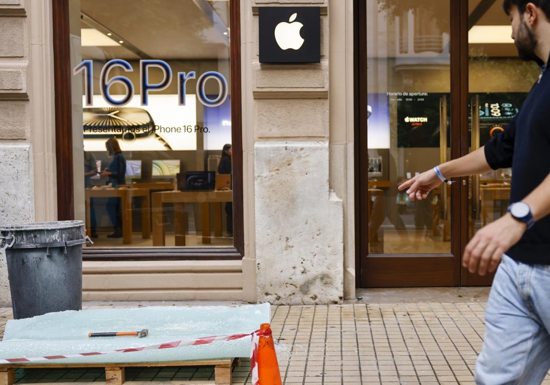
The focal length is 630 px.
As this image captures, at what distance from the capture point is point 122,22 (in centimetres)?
782

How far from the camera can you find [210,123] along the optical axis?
25.4 ft

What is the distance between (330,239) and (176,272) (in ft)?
6.09

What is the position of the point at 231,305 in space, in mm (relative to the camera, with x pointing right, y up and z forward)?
(-475, -1244, 6965)

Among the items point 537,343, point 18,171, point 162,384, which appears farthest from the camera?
point 18,171

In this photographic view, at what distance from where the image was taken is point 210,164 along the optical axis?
778cm

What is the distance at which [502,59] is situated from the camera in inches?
314

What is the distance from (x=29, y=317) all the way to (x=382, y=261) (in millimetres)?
4131

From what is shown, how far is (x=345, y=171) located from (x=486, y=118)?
208 centimetres

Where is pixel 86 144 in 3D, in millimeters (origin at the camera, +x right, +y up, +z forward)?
(-2330, 597, 7844)

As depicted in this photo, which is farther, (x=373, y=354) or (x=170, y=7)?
(x=170, y=7)

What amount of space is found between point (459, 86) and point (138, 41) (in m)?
3.96

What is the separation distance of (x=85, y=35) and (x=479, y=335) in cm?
565

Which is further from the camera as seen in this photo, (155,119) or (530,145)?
(155,119)

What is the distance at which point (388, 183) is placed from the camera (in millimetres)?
7859

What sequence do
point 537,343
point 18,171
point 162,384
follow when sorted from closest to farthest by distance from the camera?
point 537,343 < point 162,384 < point 18,171

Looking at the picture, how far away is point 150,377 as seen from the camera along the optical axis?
4766mm

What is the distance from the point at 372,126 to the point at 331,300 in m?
2.21

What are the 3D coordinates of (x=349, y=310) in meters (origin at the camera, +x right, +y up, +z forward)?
(0.80, -1.26, 6.82)

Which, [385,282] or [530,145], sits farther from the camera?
[385,282]

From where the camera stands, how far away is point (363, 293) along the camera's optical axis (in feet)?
24.7

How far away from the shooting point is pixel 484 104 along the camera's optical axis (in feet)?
26.0

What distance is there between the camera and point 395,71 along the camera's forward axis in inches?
307
